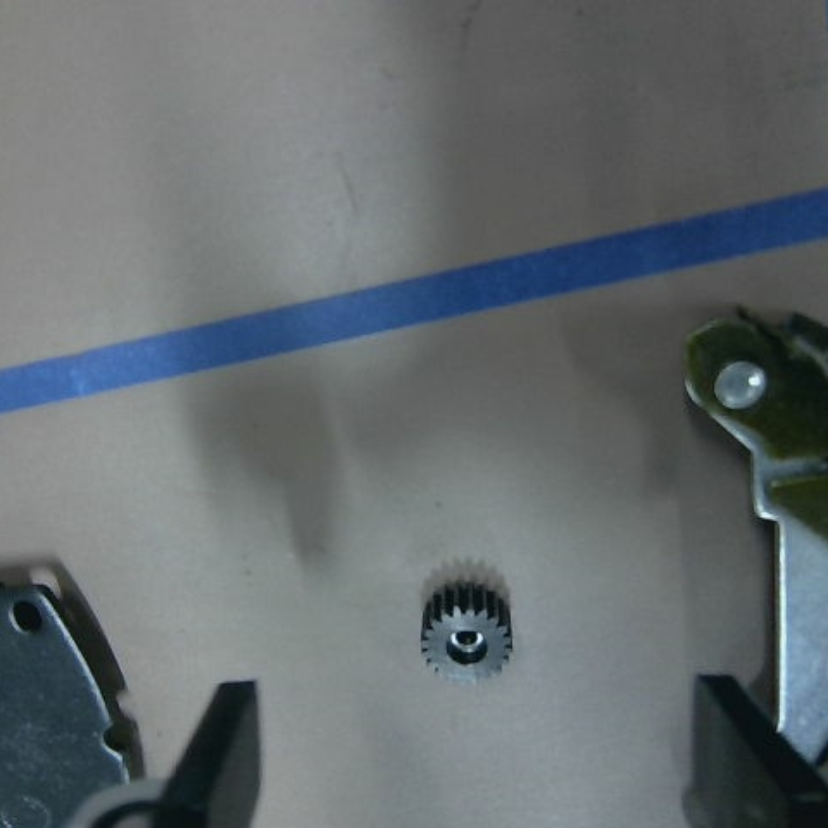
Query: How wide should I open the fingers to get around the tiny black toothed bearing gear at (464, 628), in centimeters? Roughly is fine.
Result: 2
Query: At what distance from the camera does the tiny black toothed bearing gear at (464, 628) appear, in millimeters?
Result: 186
